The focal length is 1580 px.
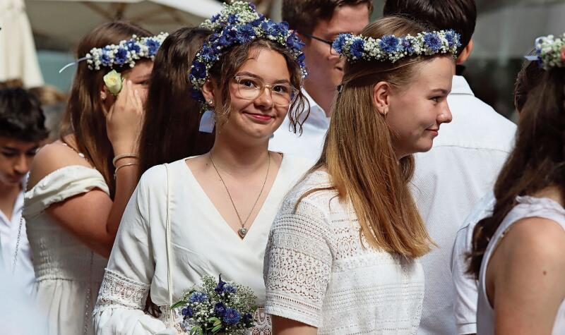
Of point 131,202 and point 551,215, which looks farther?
point 131,202

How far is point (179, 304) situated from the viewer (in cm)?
536

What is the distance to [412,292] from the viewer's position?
195 inches

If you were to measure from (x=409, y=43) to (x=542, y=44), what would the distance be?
1167 mm

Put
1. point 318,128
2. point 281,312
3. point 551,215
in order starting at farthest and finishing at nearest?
point 318,128, point 281,312, point 551,215

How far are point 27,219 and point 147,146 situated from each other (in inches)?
39.2

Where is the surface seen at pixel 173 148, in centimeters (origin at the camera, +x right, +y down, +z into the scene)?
(-44, -8, 643)

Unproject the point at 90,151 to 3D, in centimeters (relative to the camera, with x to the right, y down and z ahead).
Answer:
(-87, -7, 721)

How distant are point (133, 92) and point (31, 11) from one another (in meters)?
9.83

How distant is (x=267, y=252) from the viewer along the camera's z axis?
486 cm

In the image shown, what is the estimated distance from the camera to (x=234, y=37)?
5860 millimetres

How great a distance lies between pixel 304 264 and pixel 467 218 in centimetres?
114

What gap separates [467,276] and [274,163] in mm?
1287

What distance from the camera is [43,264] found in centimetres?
720

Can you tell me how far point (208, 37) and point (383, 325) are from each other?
1.68 m

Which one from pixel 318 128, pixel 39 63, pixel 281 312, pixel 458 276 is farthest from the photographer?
pixel 39 63

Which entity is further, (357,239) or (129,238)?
(129,238)

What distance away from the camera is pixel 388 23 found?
5509 mm

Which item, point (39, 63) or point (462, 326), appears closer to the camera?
point (462, 326)

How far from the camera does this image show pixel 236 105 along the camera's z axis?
5.72 metres

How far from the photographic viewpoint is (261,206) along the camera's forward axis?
578cm

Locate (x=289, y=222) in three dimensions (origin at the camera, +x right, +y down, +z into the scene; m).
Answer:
(0.02, 0.16, 4.70)

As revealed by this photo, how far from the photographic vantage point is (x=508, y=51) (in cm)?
1650
